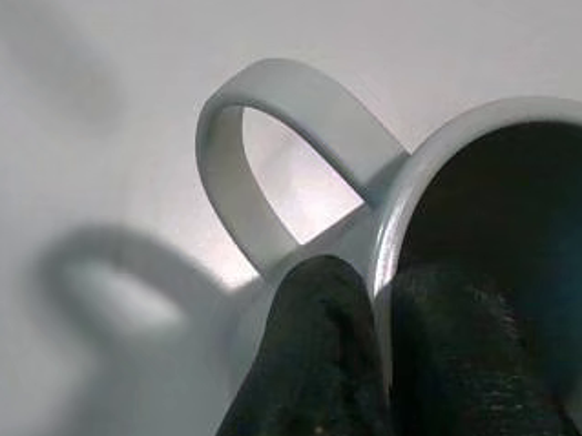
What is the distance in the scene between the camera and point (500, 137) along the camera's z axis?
0.116 m

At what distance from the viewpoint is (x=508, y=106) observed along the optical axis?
115mm

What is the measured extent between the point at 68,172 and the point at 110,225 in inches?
0.63

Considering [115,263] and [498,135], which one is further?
[115,263]

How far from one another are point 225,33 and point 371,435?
15.5 centimetres

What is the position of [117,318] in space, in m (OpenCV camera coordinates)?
(-0.039, 0.023, 0.168)

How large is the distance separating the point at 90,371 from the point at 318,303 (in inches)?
3.86

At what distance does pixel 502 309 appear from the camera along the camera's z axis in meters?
0.079

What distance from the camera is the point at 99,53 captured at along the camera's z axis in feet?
0.616

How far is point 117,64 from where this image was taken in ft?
0.617

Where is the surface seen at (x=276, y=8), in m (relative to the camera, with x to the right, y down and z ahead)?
(-0.004, -0.058, 0.207)

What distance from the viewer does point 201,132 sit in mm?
150

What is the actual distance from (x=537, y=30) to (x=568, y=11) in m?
0.016

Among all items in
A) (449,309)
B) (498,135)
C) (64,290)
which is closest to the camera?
(449,309)

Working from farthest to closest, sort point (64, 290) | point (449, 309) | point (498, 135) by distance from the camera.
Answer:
1. point (64, 290)
2. point (498, 135)
3. point (449, 309)

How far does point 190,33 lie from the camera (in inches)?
7.75

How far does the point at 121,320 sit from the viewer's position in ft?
0.551

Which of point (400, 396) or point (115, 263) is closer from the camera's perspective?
point (400, 396)

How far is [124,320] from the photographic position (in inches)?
6.61

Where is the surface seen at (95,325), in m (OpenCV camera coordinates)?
(-0.043, 0.024, 0.166)

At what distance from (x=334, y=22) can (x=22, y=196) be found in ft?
0.321

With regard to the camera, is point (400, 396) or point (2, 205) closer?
point (400, 396)

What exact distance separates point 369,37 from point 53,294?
0.369 ft
